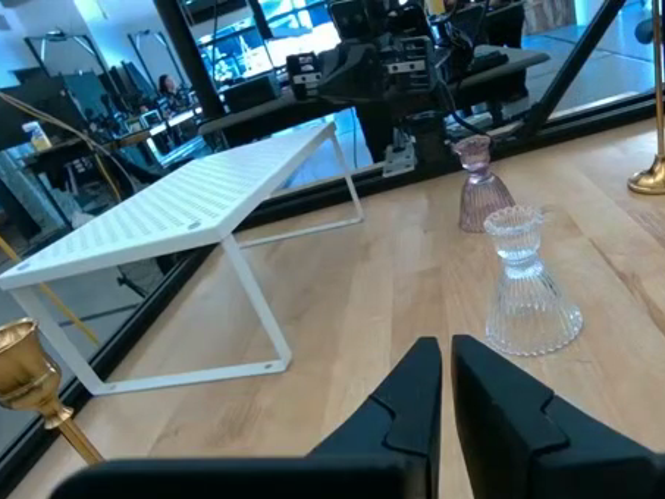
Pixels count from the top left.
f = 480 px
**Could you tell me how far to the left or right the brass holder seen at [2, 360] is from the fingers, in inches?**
That's 6.5 inches left.

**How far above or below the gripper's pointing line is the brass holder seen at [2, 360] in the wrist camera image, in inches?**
A correction of 1.6 inches down.

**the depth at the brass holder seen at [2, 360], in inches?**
Somewhere near 7.2 inches.

